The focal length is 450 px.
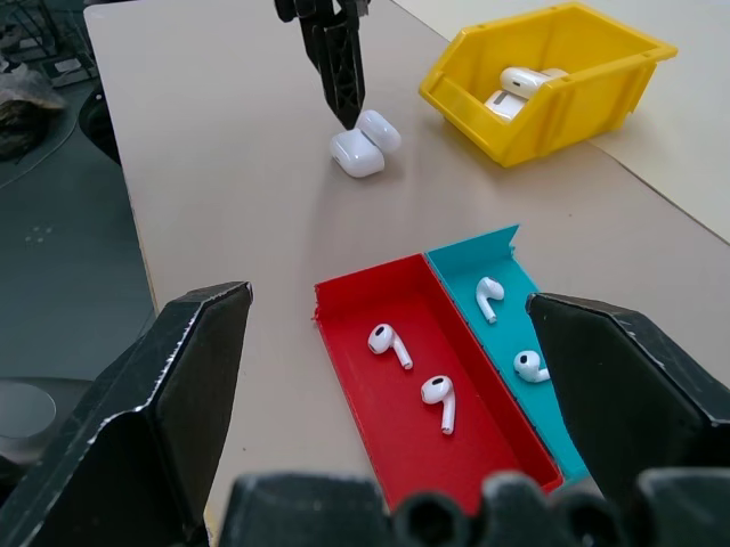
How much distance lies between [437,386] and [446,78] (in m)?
0.279

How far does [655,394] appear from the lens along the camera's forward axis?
0.208 ft

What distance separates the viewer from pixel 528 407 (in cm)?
24.0

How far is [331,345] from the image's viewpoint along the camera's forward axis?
0.881 ft

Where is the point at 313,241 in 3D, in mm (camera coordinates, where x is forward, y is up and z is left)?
(325, 23, 32)

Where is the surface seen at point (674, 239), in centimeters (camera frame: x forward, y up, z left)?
(31.8, 2.3, -22.6)

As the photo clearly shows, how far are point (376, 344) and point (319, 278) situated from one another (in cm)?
6.6

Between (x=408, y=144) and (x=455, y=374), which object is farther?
(x=408, y=144)

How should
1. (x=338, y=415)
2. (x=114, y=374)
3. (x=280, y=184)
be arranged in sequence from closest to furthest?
(x=114, y=374), (x=338, y=415), (x=280, y=184)

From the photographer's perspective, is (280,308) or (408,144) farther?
(408,144)

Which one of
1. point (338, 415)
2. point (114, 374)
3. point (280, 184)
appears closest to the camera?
point (114, 374)

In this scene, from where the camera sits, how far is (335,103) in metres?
0.326

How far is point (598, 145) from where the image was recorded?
39.3cm

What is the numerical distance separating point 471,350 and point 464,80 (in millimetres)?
275

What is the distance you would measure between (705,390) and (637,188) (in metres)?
0.352

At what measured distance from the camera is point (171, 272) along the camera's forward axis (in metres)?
0.306

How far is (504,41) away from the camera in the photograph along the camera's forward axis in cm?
40.8

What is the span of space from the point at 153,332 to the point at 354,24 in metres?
0.281

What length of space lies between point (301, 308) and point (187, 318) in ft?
0.700

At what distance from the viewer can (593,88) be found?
13.66 inches

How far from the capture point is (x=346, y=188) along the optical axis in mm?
363

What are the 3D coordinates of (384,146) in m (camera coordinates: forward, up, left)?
(0.371, 0.104, -0.023)

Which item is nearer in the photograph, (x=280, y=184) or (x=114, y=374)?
(x=114, y=374)
